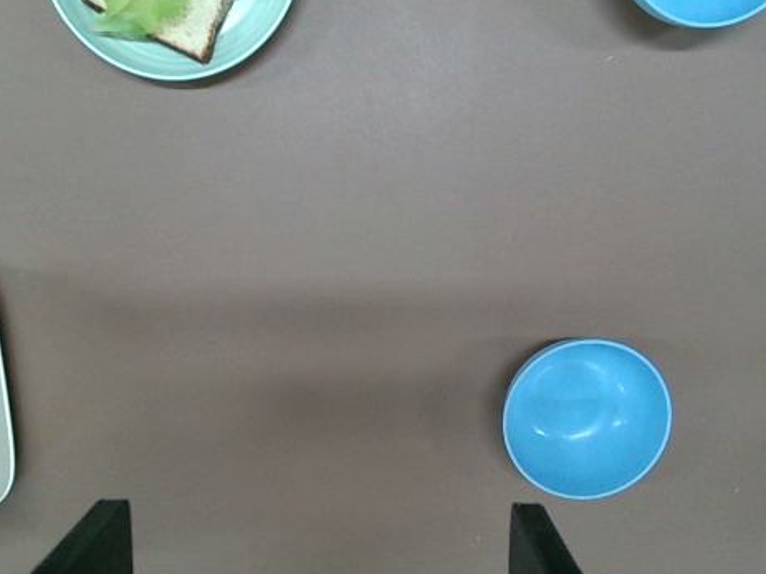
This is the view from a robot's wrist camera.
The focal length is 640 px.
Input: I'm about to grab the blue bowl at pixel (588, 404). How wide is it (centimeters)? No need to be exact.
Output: 13 cm
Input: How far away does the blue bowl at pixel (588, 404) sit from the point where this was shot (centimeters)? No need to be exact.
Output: 55 cm
